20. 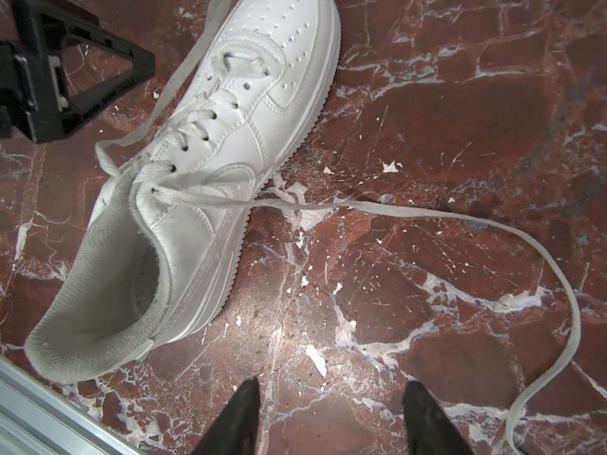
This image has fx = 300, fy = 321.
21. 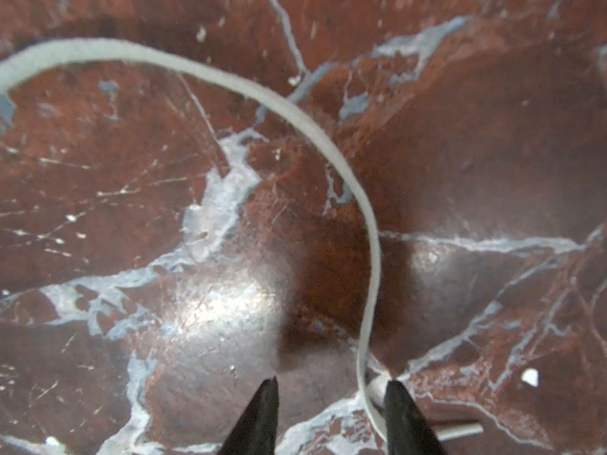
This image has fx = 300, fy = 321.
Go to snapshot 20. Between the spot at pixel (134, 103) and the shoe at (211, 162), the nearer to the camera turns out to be the shoe at (211, 162).
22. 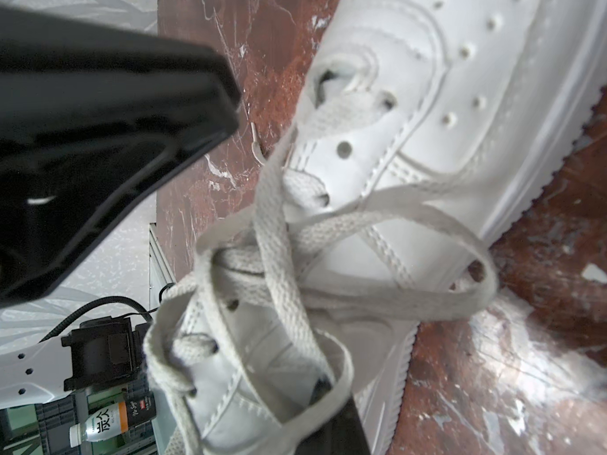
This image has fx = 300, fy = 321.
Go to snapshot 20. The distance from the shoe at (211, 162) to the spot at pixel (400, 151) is 14 cm.
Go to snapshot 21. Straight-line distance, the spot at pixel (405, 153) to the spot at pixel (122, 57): 7 cm.
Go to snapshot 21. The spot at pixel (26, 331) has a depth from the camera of 11 cm.
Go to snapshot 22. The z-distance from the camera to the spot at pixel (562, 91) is 7 cm.
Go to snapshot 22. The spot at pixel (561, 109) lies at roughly 7 cm from the camera.
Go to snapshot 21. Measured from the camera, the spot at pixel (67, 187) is 9 cm away.
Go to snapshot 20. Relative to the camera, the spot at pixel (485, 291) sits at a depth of 22 cm.
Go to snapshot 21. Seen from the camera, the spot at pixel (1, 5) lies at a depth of 8 cm.
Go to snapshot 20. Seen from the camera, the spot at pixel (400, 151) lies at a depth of 23 cm.
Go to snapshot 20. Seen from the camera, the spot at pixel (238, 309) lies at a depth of 27 cm.
